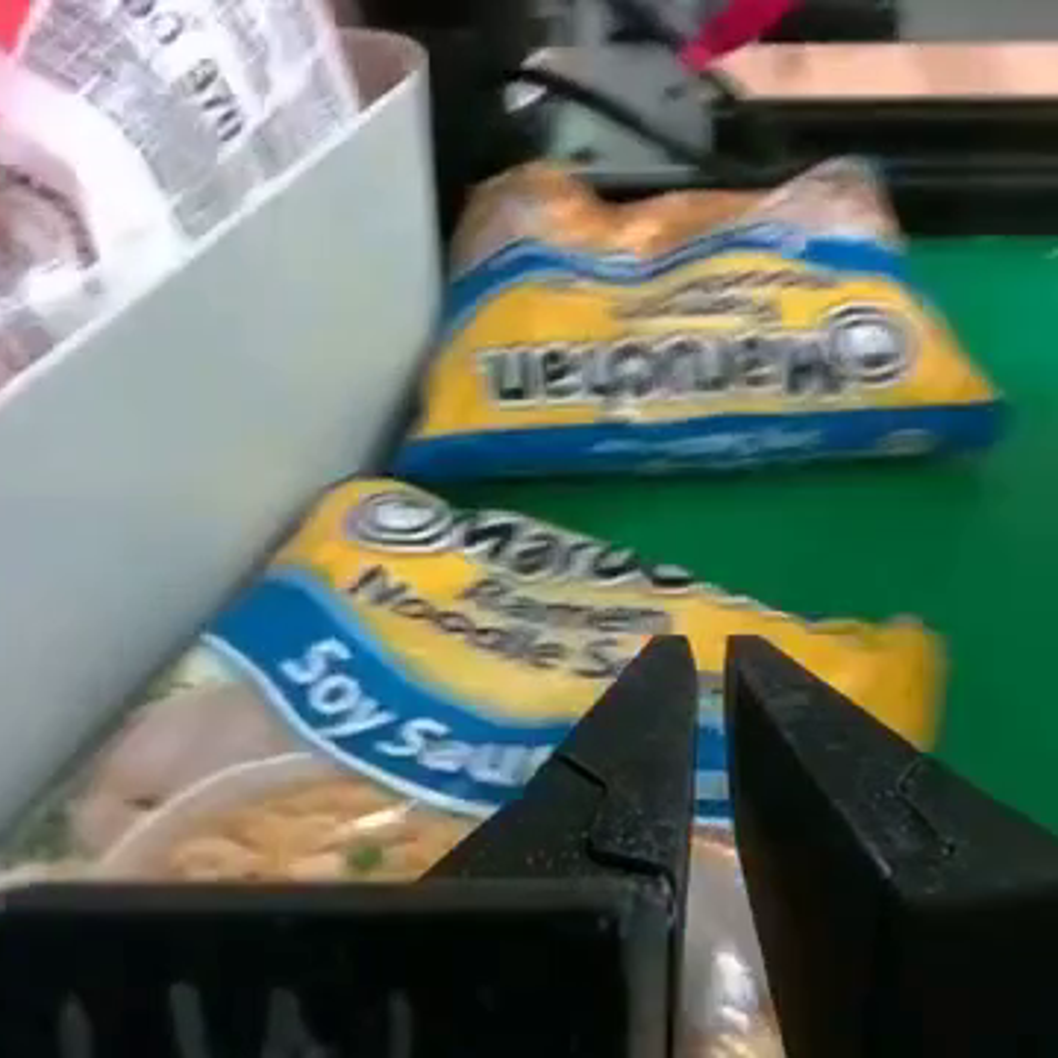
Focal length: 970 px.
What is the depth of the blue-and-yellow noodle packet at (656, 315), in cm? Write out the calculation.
True span ≈ 11.8 cm
Edge pixels: (441, 325), (926, 303)
Span in pixels = sqrt((926 - 441)^2 + (325 - 303)^2) = 485 px
Depth = focal length * true span / span in pixels = 970 * 11.8 / 485 = 23.6 cm
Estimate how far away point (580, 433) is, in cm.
21.6
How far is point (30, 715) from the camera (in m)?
0.147
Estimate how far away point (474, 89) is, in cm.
29.3
